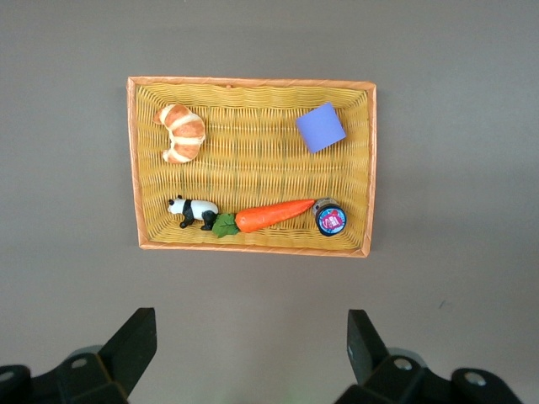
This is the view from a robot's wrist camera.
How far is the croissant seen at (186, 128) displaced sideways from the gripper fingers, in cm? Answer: Left: 13.1 cm
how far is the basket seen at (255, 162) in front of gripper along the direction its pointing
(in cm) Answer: 43.6 cm
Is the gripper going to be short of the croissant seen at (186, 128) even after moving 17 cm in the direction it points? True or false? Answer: True
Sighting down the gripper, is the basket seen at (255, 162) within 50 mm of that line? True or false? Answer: False
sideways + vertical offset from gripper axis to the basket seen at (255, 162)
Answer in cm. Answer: Left: 2.0 cm and up: 10.3 cm
